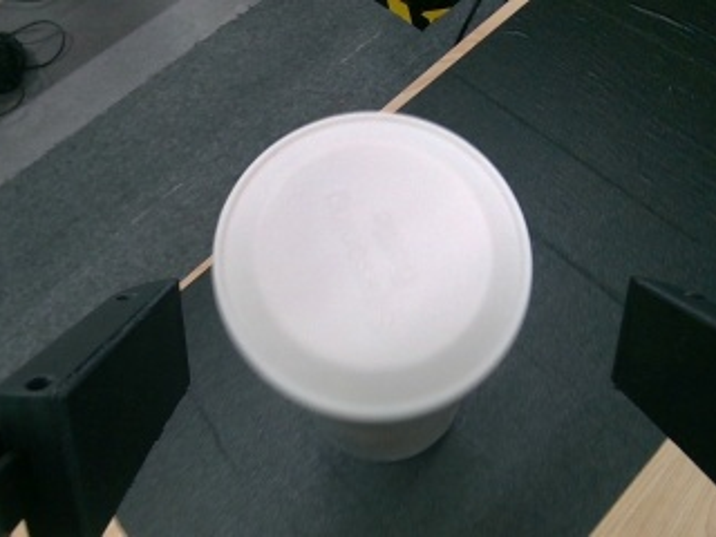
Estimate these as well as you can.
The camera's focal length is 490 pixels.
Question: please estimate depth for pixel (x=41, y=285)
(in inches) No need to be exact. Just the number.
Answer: 48

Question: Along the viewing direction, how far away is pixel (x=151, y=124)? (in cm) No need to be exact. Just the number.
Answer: 139

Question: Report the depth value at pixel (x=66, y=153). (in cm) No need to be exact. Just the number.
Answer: 138

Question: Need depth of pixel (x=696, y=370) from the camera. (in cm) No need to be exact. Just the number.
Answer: 8

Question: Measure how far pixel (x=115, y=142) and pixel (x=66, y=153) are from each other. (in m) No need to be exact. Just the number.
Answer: 0.15

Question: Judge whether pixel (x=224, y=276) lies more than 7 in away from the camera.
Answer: No

